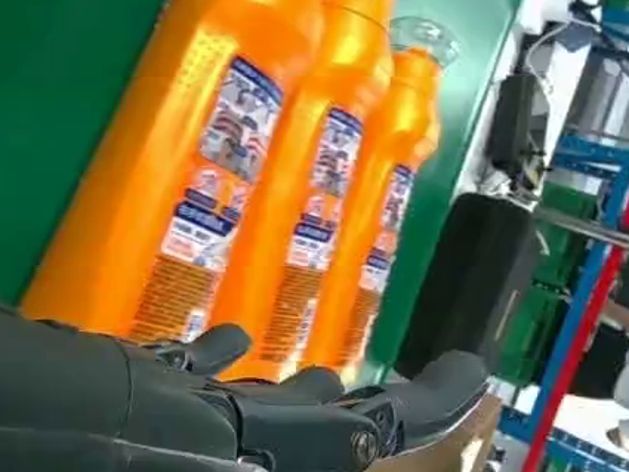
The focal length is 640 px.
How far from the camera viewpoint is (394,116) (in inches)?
18.86

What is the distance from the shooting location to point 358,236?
1.562ft

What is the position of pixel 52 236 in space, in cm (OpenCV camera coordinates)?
(-12.7, 0.0, 31.3)

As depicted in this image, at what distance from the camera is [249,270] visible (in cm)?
37.7

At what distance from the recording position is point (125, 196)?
0.285 meters

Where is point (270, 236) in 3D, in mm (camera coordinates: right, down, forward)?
(-26, 0, 378)

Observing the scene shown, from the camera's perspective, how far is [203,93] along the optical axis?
299mm

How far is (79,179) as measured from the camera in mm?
319

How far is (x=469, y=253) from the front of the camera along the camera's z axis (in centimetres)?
78.5

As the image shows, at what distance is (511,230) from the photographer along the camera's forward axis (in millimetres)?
789

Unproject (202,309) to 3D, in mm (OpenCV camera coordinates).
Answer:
(-56, 37, 322)

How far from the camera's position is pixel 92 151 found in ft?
1.049
